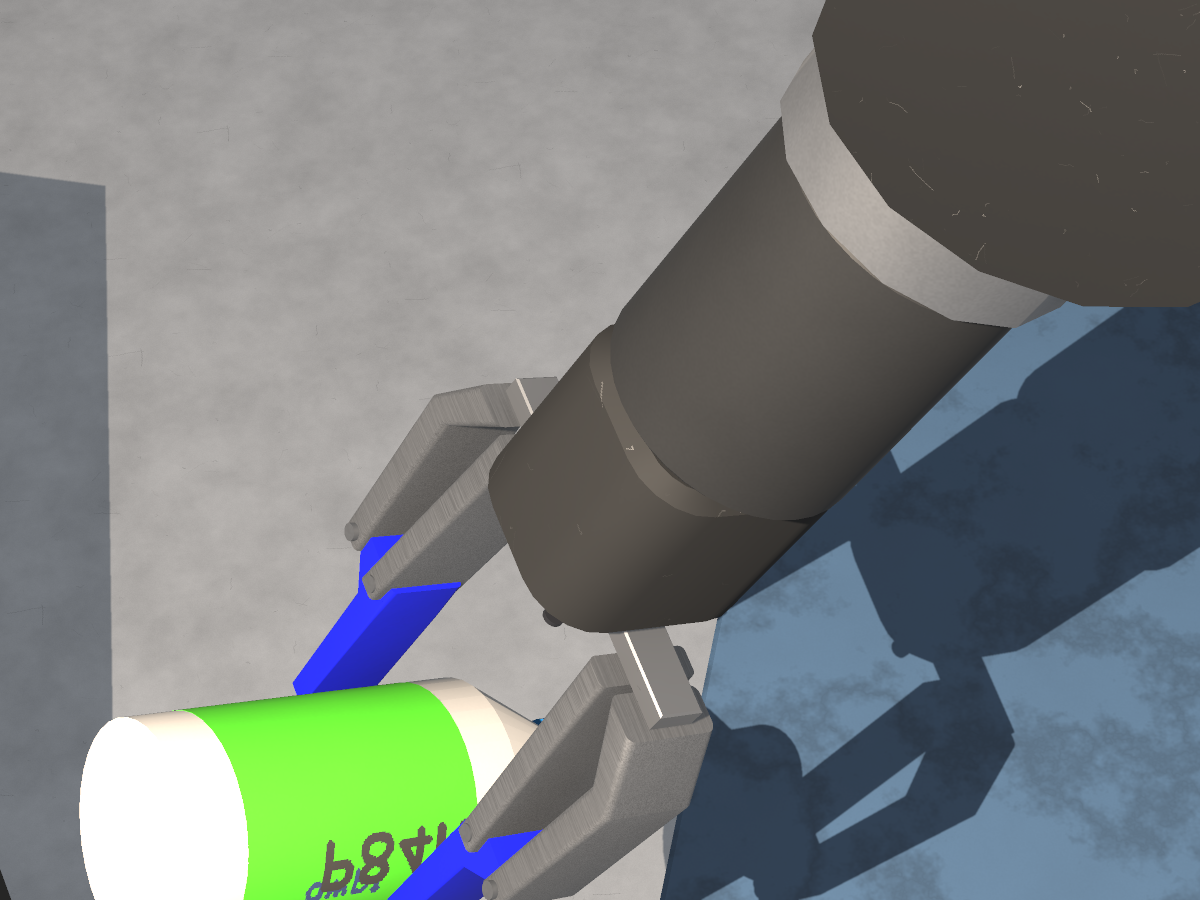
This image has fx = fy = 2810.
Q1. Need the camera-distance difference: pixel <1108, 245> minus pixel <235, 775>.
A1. -0.183 metres

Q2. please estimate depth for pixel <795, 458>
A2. 0.559 metres

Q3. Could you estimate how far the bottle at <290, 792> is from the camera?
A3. 0.673 metres

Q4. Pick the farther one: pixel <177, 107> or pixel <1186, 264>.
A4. pixel <177, 107>

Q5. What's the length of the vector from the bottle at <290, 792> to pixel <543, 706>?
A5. 1.476 metres

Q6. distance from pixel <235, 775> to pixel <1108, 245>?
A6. 0.276 metres

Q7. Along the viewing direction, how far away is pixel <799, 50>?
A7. 2.587 metres

